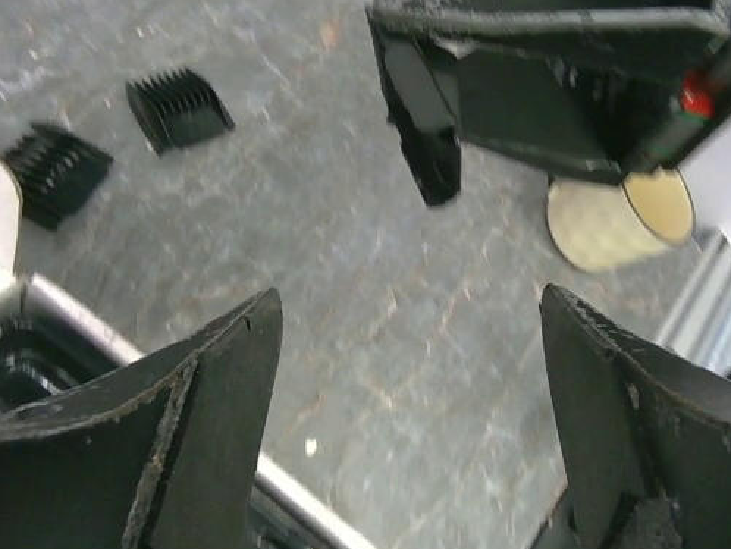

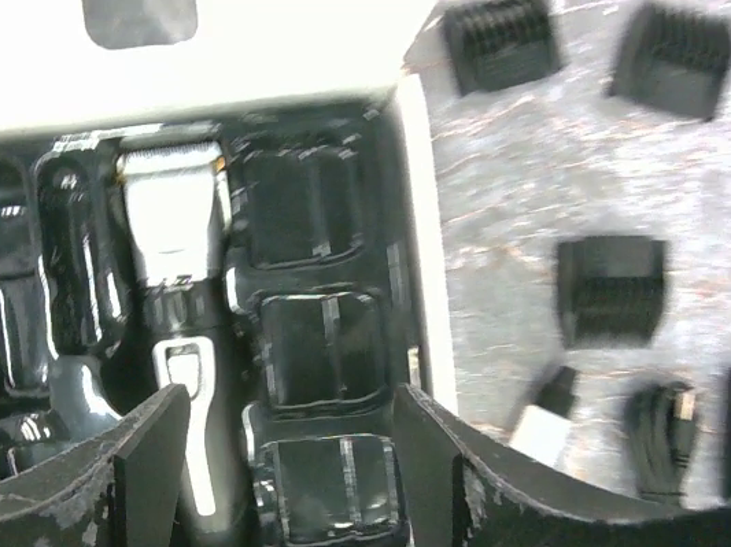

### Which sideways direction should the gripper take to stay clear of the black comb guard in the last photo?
Left.

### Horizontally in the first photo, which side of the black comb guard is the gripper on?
Right.

